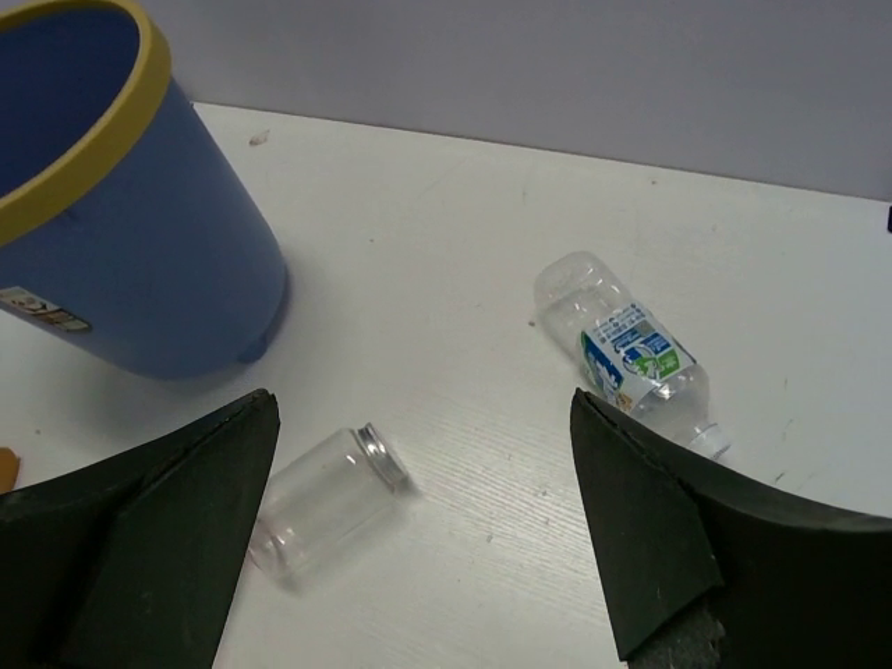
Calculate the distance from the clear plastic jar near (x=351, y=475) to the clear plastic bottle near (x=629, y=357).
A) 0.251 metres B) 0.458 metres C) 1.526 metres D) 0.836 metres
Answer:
A)
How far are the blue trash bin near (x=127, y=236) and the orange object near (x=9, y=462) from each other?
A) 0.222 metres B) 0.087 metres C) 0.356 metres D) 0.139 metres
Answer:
C)
